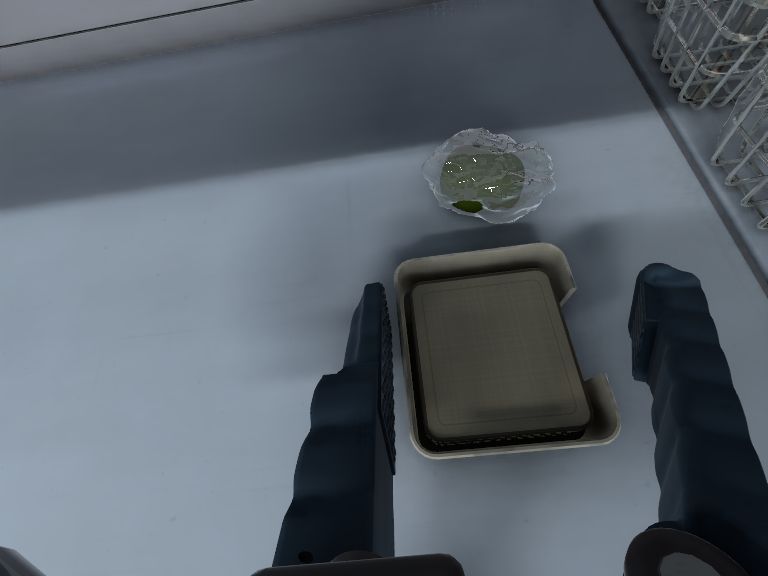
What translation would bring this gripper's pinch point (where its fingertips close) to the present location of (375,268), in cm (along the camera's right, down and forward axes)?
(-0.8, -2.5, 4.7)

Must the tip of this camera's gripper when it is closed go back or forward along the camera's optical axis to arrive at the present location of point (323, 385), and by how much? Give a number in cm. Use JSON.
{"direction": "back", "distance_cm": 7.7}

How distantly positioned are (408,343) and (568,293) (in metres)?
0.09

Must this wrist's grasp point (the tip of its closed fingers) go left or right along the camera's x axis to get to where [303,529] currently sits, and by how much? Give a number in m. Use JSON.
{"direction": "left", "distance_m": 0.021}

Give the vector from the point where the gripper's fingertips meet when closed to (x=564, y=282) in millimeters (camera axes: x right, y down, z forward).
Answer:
(94, -15, -8)

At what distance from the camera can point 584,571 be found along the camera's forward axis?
16.9 centimetres

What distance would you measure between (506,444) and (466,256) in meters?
0.10

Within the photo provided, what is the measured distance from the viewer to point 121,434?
0.22 m

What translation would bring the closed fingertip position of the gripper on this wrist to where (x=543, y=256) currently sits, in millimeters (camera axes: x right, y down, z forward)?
(89, -30, 5)

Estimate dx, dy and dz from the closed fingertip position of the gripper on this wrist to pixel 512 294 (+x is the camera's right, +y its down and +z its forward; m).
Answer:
(0.068, -0.008, -0.004)

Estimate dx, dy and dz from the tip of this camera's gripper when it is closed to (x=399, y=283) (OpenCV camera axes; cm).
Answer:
(0.6, -1.4, -0.1)

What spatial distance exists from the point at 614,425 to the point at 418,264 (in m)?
0.12

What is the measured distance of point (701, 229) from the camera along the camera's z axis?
233 mm

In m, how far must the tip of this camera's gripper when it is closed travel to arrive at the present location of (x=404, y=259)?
0.06

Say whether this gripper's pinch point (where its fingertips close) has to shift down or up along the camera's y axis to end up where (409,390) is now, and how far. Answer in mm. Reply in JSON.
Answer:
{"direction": "down", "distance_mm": 38}

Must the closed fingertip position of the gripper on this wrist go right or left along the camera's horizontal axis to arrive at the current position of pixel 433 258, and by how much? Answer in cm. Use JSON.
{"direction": "right", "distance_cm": 2.5}

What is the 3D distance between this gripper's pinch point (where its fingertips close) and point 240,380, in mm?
106

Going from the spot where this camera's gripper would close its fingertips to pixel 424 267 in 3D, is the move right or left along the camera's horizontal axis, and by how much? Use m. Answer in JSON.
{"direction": "right", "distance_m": 0.021}

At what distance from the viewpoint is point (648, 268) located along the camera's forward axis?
0.527ft

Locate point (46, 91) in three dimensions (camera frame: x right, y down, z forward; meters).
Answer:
(-0.365, -0.212, 0.393)
